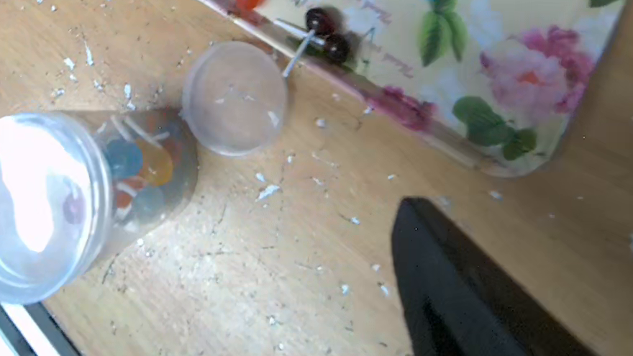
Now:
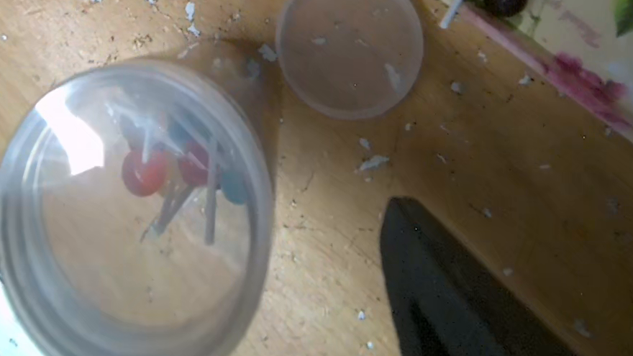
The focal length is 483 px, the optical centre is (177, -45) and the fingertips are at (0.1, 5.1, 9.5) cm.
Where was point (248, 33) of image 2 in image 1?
[170, 102]
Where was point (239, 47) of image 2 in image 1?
[162, 113]
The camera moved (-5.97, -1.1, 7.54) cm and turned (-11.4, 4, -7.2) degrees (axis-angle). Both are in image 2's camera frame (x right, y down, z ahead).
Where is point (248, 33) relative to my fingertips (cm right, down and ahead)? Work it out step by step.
In image 1: (170, 102)
Lens distortion: small
Corrected for the turn = (170, 102) rotated by (11.4, -4, 7.2) degrees = (125, -2)
Shift in x = 125 − 248 = -123 px
Pixels from centre = 125 − 177 = -52 px
Depth = (focal length × move right − pixels from centre × move ahead) / shift = (483 × (-5.97) − (-52) × 7.54) / (-123) = (-2883.51 − (-392.08)) / (-123) = -2491.43 / (-123) = 20.3 cm
Right of the camera ≈ 3.0 cm
Down from the camera ≈ 3.1 cm
From the fingertips = (right, down, depth) − fingertips = (3.0, 3.1, 20.3) − (0.1, 5.1, 9.5) = (2.9, -2.0, 10.8) cm
Between the fingers? no
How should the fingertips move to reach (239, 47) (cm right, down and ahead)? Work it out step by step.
In image 1: (162, 113)
Lens distortion: small
Corrected for the turn = (162, 113) rotated by (11.4, -4, 7.2) degrees = (116, 8)
Shift in x = 116 − 239 = -123 px
Pixels from centre = 116 − 177 = -61 px
Depth = (focal length × move right − pixels from centre × move ahead) / shift = (483 × (-5.97) − (-61) × 7.54) / (-123) = (-2883.51 − (-459.94)) / (-123) = -2423.57 / (-123) = 19.7 cm
Right of the camera ≈ 2.5 cm
Down from the camera ≈ 3.5 cm
From the fingertips = (right, down, depth) − fingertips = (2.5, 3.5, 19.7) − (0.1, 5.1, 9.5) = (2.4, -1.6, 10.2) cm
Between the fingers? no
